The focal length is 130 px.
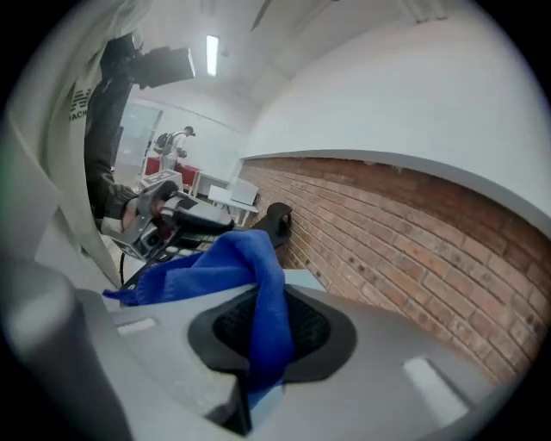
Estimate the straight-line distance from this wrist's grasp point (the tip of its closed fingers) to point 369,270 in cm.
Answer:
55.6

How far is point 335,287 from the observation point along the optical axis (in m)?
0.57

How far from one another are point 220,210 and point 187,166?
3.55 m

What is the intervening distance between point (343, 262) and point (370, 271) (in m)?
0.14

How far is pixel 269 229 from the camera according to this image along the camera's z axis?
91.7 cm

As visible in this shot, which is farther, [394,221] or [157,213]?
[394,221]

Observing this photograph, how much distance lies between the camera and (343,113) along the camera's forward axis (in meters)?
0.57

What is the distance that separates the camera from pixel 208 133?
2.77 meters

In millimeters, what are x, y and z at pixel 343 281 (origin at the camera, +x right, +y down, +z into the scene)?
(317, 290, 543)

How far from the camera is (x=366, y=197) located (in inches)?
21.61

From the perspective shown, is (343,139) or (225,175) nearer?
(343,139)

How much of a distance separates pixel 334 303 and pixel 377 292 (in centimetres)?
55.3

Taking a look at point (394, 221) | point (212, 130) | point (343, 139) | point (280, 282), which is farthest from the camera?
point (212, 130)

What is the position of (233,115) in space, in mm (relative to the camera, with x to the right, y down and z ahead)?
(-1148, -2775, 2818)

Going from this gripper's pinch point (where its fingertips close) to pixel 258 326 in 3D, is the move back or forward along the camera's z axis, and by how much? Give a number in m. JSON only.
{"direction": "back", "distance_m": 0.022}

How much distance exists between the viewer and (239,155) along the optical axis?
10.648ft

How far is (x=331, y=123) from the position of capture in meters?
0.64

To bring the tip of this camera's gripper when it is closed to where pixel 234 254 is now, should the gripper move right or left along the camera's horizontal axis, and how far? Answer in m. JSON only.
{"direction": "left", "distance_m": 0.032}

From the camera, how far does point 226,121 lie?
2823 millimetres

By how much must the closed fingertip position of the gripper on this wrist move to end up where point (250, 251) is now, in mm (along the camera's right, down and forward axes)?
(-16, -25, 2)

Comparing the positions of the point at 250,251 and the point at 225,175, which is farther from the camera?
the point at 225,175

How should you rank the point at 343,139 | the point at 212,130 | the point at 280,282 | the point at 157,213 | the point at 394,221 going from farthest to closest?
the point at 212,130, the point at 343,139, the point at 394,221, the point at 157,213, the point at 280,282

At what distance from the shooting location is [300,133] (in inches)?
36.82

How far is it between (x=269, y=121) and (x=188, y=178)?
2289 millimetres

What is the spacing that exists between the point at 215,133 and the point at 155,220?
3.77 meters

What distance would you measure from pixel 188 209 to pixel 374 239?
634 mm

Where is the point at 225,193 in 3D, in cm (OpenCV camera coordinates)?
(-72.3, -38.0, 175.4)
